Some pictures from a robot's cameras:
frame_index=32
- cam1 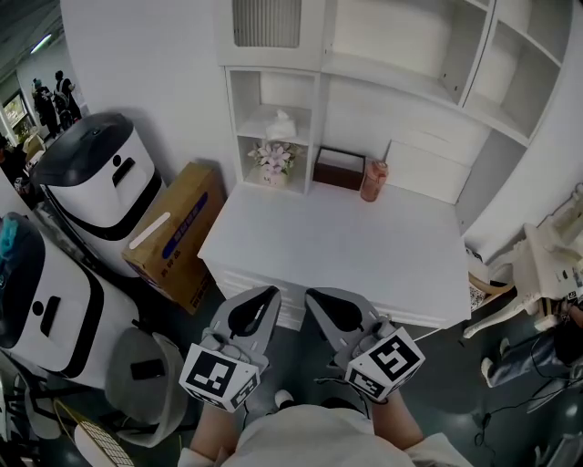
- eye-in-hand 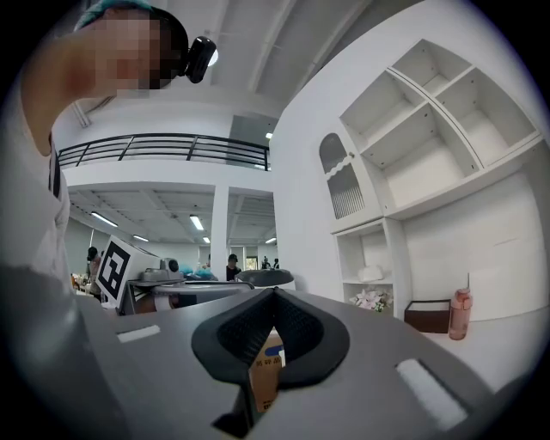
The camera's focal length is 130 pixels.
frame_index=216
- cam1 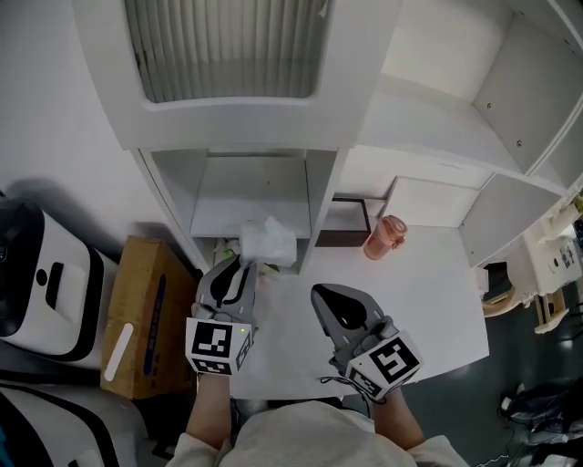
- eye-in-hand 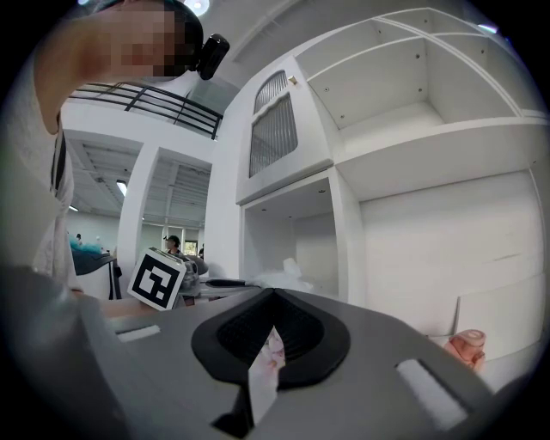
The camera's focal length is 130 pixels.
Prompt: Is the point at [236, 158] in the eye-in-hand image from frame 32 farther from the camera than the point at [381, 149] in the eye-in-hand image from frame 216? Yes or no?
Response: yes

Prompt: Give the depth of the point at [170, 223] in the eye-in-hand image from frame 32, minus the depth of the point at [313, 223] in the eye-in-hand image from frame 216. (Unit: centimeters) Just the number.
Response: 276

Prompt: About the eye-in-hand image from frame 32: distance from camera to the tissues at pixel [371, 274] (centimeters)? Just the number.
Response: 45

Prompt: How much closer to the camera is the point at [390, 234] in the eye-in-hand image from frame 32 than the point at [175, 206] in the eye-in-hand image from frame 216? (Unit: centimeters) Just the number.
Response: 260

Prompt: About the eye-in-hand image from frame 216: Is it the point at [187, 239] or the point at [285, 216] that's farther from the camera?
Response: point at [187, 239]

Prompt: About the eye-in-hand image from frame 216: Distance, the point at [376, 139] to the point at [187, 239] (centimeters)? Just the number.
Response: 561

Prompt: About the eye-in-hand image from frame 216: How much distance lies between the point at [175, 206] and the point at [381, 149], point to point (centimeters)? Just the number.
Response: 407

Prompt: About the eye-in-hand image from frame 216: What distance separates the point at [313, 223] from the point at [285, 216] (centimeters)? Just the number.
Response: 11

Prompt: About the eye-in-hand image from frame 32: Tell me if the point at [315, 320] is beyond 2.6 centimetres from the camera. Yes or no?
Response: yes

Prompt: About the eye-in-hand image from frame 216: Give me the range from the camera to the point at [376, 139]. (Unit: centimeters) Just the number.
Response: 34

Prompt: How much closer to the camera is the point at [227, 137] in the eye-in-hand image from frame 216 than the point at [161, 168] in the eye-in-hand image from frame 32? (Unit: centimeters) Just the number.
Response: 24

